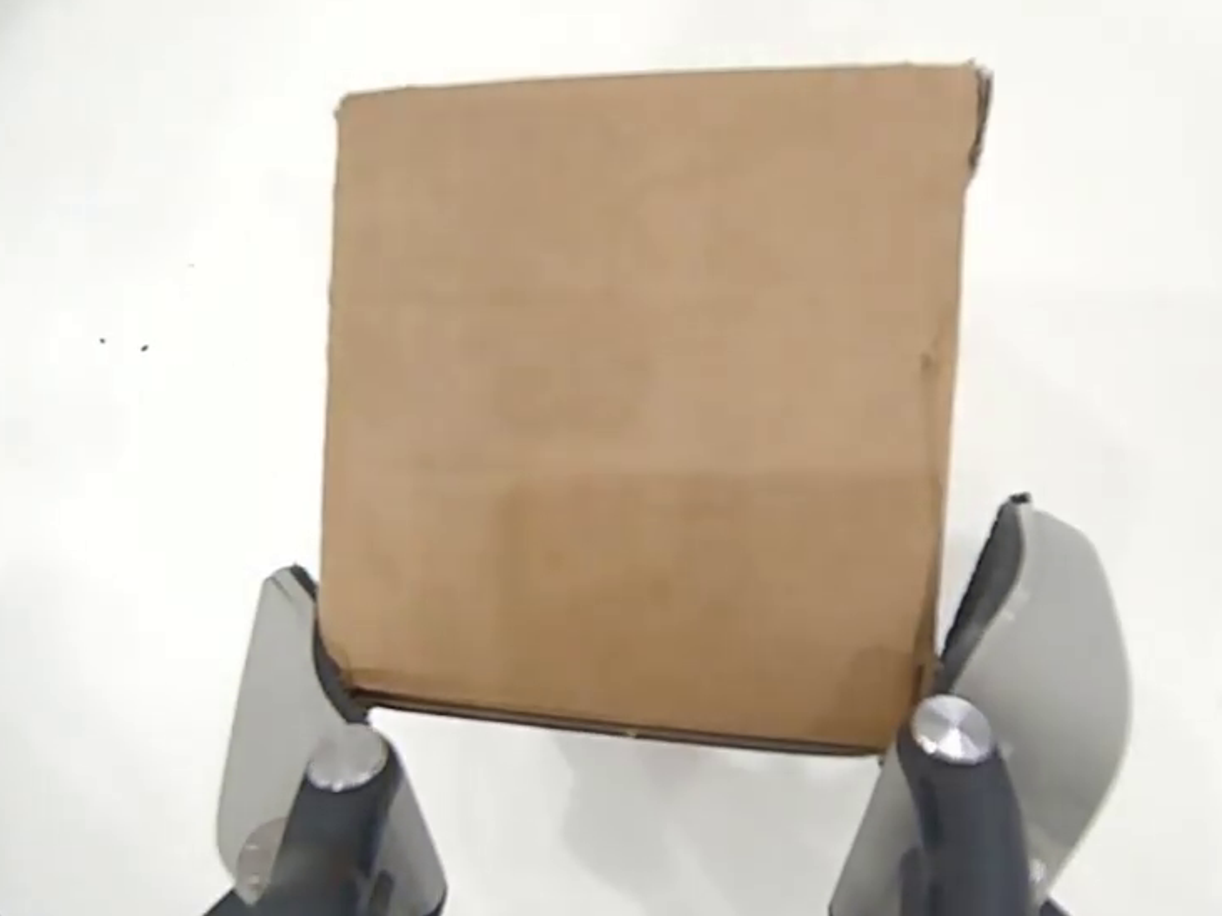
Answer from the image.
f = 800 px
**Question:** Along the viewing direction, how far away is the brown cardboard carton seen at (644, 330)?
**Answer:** 0.095 m.

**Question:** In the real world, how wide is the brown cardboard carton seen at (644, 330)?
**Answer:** Something like 0.076 m.

